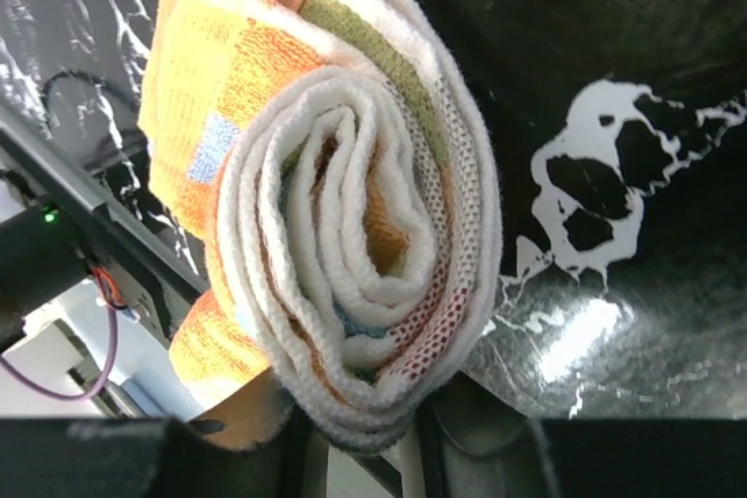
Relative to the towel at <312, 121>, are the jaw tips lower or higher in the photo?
Lower.
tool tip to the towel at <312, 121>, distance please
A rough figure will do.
~0.07 meters.
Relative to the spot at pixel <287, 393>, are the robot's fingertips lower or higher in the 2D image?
Higher.
